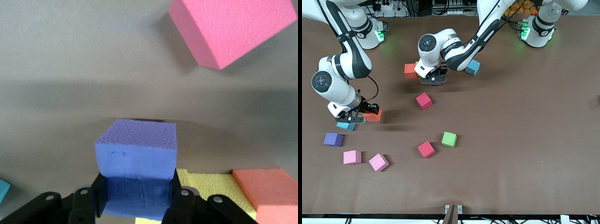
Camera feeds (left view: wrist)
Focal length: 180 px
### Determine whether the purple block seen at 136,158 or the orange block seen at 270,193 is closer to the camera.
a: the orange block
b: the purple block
b

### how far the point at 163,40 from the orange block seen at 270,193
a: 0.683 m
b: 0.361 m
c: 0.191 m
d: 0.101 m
c

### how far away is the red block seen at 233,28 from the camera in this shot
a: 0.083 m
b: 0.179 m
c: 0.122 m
c

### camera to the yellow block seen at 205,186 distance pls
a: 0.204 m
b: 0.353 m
a

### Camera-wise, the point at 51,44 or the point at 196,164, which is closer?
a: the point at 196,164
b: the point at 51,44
b

